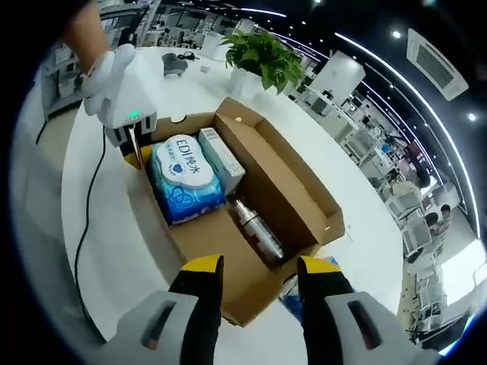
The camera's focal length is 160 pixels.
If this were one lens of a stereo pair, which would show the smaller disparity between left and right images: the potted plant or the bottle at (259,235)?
The potted plant.
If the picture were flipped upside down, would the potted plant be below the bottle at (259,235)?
Yes.
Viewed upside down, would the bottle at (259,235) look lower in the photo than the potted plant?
No.
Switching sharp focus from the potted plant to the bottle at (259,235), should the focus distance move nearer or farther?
Nearer.
